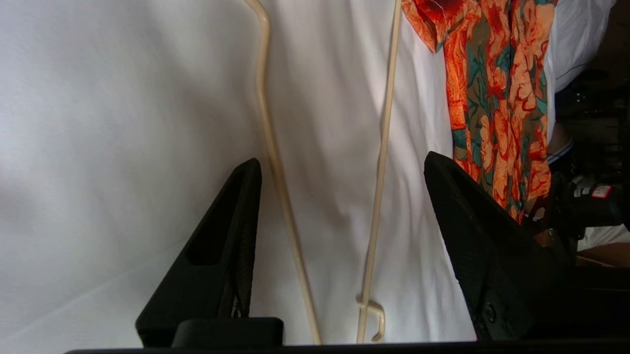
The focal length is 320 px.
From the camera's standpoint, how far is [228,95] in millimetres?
120

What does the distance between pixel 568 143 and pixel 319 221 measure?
1.905 m

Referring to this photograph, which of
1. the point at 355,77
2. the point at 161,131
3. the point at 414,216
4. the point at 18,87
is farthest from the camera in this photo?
the point at 414,216

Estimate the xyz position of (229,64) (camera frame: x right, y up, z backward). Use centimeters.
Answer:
(-3.1, 4.4, -11.9)

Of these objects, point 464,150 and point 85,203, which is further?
point 464,150

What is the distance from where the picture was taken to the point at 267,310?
0.138 m

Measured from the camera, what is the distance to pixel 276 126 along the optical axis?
139 mm

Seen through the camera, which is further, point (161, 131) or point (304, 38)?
point (304, 38)

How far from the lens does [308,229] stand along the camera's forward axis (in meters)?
0.155

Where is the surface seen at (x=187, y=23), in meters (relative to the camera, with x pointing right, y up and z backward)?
(-0.041, 0.052, -0.104)

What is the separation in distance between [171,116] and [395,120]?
0.162 metres

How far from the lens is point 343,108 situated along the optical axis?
0.589ft

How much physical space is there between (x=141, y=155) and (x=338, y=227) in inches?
4.22

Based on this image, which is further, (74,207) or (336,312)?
(336,312)

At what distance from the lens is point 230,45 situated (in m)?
0.119

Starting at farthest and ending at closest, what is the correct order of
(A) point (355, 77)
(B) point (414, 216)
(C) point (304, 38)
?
(B) point (414, 216), (A) point (355, 77), (C) point (304, 38)

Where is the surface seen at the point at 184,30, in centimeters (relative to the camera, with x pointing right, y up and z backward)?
(-4.2, 4.9, -10.3)

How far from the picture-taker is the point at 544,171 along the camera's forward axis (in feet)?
2.150

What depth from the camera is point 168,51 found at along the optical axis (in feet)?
0.328

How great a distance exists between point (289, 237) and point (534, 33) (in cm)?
66.9

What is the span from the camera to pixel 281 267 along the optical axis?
0.141 m

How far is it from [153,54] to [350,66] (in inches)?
4.57

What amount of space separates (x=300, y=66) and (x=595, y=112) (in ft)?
5.780
